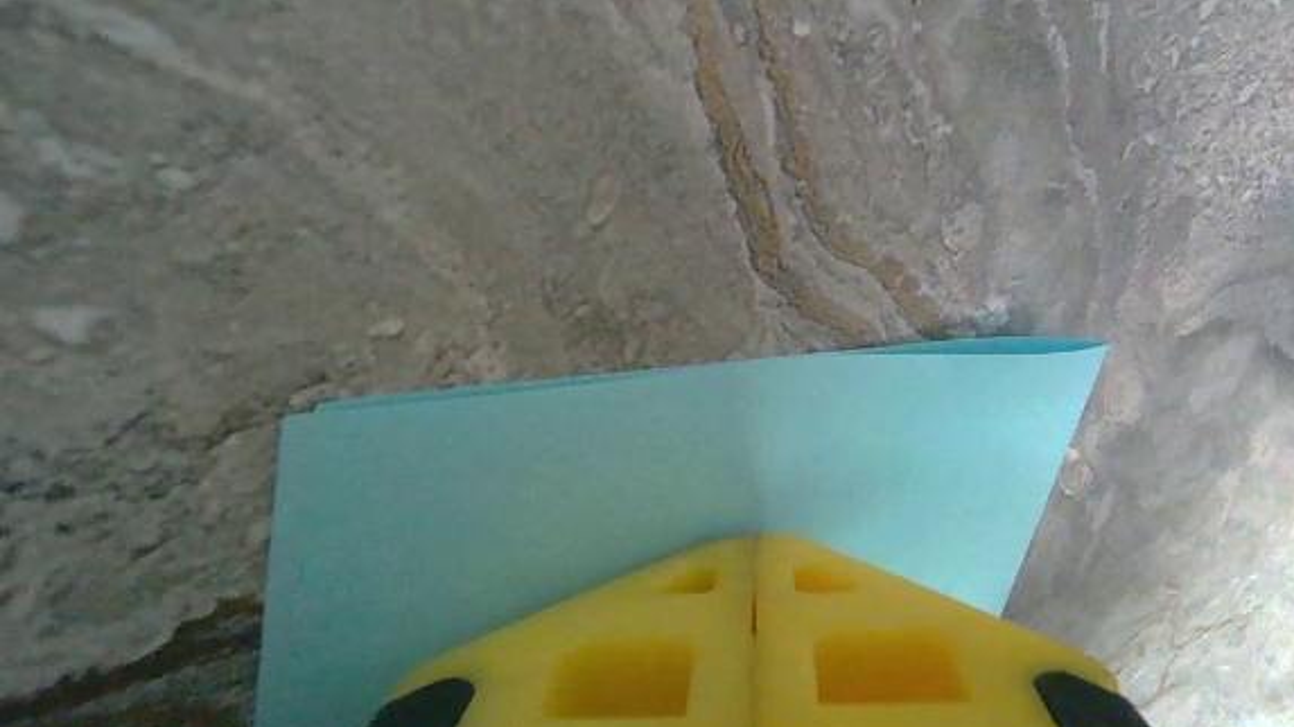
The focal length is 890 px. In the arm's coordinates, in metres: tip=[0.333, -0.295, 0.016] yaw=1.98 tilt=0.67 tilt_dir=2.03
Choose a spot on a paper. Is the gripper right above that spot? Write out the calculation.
Paper: pixel (439, 515)
Spot straight below the gripper: (740, 579)
Gap right in the image ≈ -0.029 m
Gap up in the image ≈ 0.023 m
Image right, in the arm's axes = (cos(yaw), sin(yaw)) = (cos(1.98), sin(1.98)) = (-0.398, 0.917)
Image up, in the arm's axes = (-sin(yaw), cos(yaw)) = (-0.917, -0.398)
Move = gap right * image right + gap up * image up = -0.029 * (-0.398, 0.917) + 0.023 * (-0.917, -0.398) = (-0.010, -0.036) m
Goal = tip + move = (0.333, -0.295) + (-0.010, -0.036) = (0.323, -0.331) m
Distance to move = sqrt((-0.010)^2 + (-0.036)^2) = 0.037 m
Lined up (within 0.02 m)? 0.037 >= 0.02, so no
